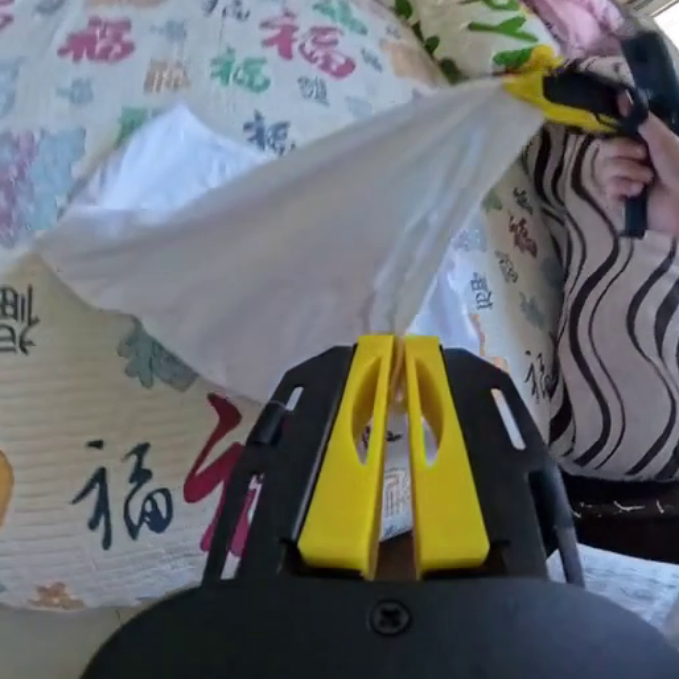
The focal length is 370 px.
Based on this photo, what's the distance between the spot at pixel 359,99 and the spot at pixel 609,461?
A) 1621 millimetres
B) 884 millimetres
B) 884 millimetres

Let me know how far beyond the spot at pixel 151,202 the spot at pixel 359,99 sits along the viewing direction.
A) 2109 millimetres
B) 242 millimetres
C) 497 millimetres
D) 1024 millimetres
B) 242 millimetres

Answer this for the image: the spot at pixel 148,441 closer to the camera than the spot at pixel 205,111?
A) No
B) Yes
B) Yes

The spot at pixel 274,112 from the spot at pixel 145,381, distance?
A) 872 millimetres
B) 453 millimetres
B) 453 millimetres

